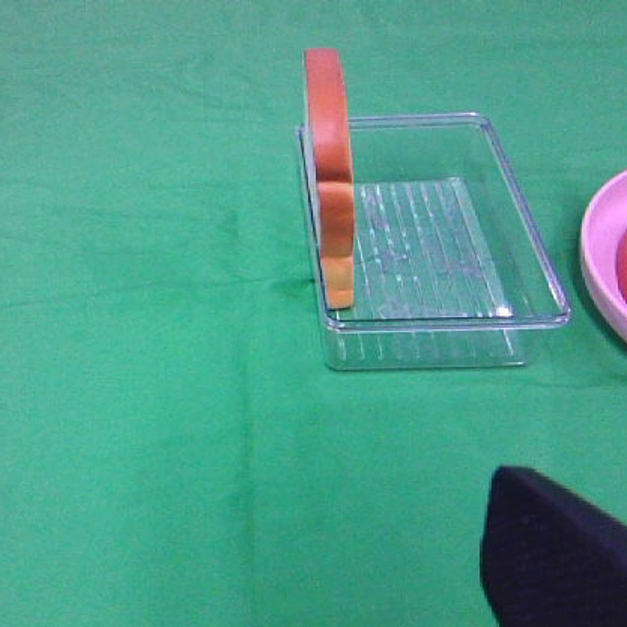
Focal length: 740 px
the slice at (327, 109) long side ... 15.3 centimetres
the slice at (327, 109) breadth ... 1.9 centimetres
